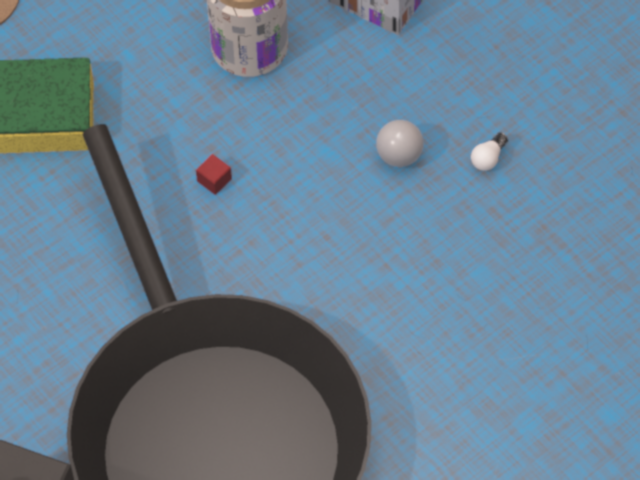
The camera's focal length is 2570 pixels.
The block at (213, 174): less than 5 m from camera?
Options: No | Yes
Yes
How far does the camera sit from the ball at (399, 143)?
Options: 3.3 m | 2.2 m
2.2 m
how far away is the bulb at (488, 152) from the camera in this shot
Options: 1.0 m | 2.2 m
2.2 m
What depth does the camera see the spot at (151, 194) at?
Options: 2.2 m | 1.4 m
2.2 m
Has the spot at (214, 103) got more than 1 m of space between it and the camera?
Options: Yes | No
Yes
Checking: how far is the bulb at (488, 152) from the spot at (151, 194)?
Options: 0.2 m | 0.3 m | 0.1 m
0.3 m
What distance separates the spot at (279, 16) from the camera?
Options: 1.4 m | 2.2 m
2.2 m
